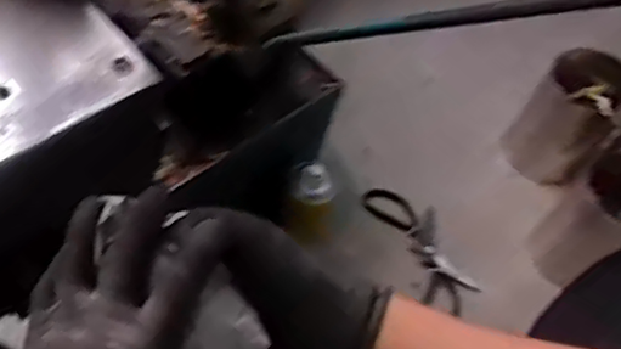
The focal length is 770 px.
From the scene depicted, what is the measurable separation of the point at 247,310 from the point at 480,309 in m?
0.749

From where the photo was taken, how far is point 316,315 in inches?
18.49

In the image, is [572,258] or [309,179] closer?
[309,179]

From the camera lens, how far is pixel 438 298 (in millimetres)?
1131

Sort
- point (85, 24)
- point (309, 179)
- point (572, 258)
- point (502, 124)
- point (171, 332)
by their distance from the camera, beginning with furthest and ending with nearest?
1. point (502, 124)
2. point (572, 258)
3. point (309, 179)
4. point (85, 24)
5. point (171, 332)

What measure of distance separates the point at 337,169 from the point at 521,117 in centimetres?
26.4

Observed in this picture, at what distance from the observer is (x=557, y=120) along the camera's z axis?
3.839 ft

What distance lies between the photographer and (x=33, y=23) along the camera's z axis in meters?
0.658

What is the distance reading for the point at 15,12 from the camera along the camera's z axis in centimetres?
65.5

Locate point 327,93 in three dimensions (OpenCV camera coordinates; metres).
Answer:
(0.015, -0.093, 0.936)

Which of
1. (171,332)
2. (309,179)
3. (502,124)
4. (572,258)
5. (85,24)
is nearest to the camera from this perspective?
(171,332)

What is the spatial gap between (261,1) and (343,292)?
433 mm

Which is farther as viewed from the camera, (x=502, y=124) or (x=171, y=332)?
(x=502, y=124)

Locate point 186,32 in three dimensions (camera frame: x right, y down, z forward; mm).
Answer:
(-130, -147, 810)

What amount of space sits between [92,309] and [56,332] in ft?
0.091

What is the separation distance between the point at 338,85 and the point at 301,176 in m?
0.115

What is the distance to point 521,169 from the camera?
128.7 cm

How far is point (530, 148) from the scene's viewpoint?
124.3 cm

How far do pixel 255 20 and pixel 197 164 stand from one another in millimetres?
159

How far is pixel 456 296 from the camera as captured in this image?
1.132 metres

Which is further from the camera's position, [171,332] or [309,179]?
[309,179]

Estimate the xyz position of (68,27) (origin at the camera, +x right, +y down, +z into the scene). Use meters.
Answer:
(-0.212, -0.131, 0.667)

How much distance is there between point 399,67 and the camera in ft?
4.024
